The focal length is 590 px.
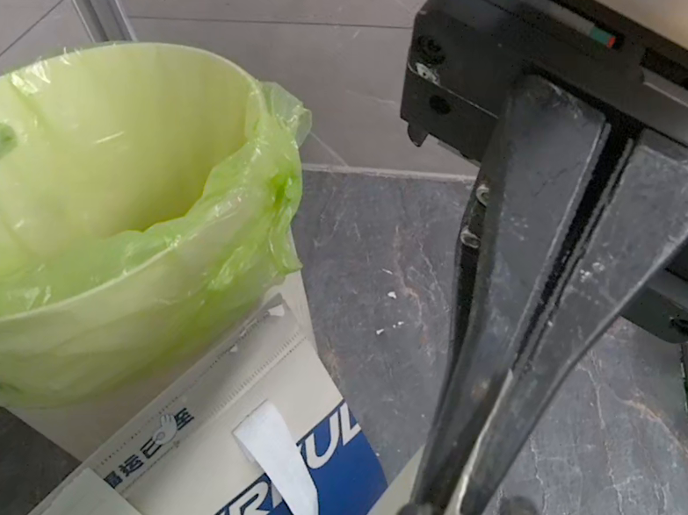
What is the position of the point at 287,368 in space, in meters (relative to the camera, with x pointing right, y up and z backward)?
(-0.030, -0.062, -0.383)

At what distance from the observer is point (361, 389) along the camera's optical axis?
0.63 metres

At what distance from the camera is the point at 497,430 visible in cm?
10.6

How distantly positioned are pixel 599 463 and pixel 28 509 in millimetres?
524

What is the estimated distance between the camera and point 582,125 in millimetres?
111

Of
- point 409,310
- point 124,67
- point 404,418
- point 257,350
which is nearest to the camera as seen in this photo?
point 257,350

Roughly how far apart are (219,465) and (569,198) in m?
0.31

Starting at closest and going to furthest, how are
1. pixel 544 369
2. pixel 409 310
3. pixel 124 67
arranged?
1. pixel 544 369
2. pixel 124 67
3. pixel 409 310

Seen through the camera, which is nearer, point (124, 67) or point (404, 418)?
point (124, 67)

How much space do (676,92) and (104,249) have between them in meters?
0.32

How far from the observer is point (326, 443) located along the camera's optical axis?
1.353ft

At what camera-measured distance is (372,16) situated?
712 mm

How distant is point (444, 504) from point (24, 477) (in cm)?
63.8

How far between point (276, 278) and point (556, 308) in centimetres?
32.6

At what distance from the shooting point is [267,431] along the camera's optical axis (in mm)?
373

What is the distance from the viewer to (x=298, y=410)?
394 mm

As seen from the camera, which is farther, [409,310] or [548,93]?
[409,310]

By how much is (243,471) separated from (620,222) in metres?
0.32

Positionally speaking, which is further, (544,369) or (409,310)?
(409,310)

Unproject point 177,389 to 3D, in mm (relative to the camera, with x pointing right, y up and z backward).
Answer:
(-83, -64, -345)

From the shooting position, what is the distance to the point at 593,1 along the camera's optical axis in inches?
4.81

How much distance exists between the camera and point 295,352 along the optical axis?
384 millimetres

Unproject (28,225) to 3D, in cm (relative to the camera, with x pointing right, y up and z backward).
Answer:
(-24.3, 2.8, -53.4)
